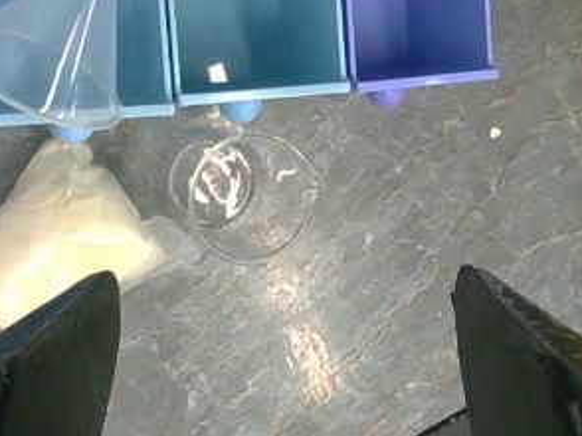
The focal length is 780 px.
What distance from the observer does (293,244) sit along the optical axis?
16.31 inches

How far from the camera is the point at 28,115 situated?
0.922 feet

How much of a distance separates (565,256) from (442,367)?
0.344ft

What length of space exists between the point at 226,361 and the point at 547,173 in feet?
0.725

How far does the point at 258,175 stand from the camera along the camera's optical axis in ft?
1.316

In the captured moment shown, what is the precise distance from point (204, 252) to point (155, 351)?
0.056 metres

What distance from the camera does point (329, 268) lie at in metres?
0.424

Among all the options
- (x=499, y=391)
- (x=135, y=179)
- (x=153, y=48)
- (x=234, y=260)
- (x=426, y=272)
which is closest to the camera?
(x=499, y=391)

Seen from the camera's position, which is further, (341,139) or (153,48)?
(341,139)

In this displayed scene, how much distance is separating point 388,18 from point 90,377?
0.326 meters

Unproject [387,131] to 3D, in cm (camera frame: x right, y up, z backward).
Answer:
(5.2, 4.7, -42.4)

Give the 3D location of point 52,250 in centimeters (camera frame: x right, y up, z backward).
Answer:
(-10.0, -1.4, -32.7)

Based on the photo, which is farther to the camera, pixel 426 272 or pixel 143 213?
pixel 426 272

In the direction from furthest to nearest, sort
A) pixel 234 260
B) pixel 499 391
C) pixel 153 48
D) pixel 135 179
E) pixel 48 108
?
pixel 234 260
pixel 135 179
pixel 153 48
pixel 48 108
pixel 499 391

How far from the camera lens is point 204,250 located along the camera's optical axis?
397 millimetres

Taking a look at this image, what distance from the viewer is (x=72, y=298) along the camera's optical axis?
125mm

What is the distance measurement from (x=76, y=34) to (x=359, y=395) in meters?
0.266

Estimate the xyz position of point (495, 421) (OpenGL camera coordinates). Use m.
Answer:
(0.031, -0.031, -0.120)

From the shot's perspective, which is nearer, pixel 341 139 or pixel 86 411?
pixel 86 411

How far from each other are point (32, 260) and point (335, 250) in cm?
16.4

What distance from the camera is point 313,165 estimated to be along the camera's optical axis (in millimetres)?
411

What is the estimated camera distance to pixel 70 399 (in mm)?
117

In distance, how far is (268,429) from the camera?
1.396 ft
